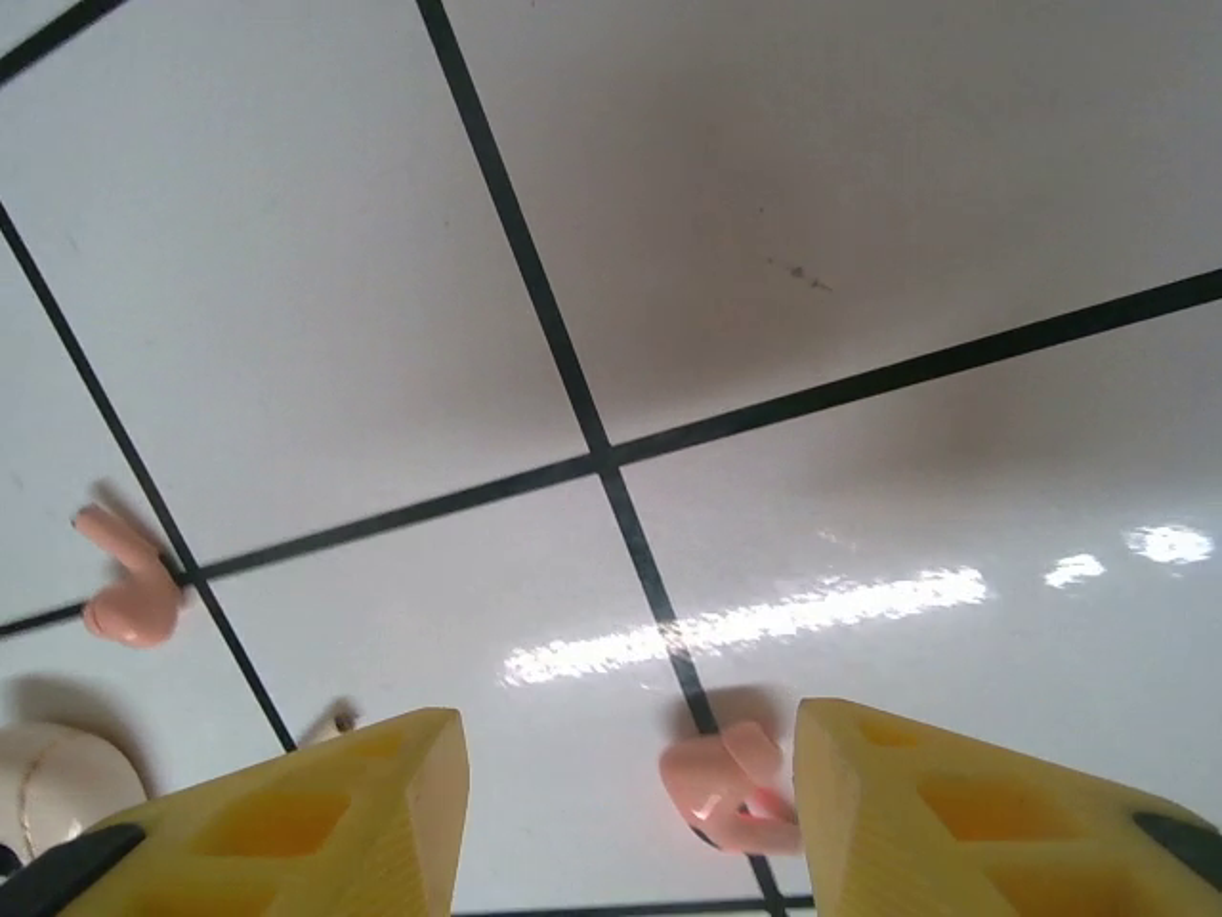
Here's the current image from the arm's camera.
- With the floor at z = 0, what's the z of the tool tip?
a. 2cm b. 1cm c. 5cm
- c. 5cm
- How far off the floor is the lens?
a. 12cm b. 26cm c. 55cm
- a. 12cm
